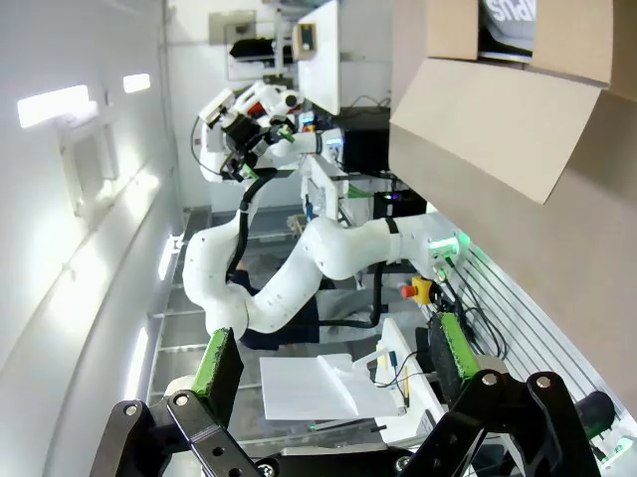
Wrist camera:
**Question:** how far away is the spot at (50, 368) from the camera in this shot
**Answer:** 1.85 m.

**Question:** Could you estimate how far the spot at (377, 363) is from the camera?
**Answer:** 1.10 m.

**Question:** I'm trying to tell which is farther from the camera, the spot at (113, 239) or the spot at (193, 356).
**Answer:** The spot at (193, 356).

**Question:** Is it the case that the spot at (474, 344) lies farther from the camera than the spot at (626, 166)? Answer yes or no.
**Answer:** Yes.

**Question:** From where this photo was taken, how far away is the spot at (99, 227)?
**Answer:** 3.07 m.

**Question:** Work out how far the spot at (99, 227) is from the spot at (474, 344).
**Answer:** 3.46 m.

**Question:** How far is the spot at (377, 363) from the spot at (113, 239)?
**Answer:** 3.38 m.

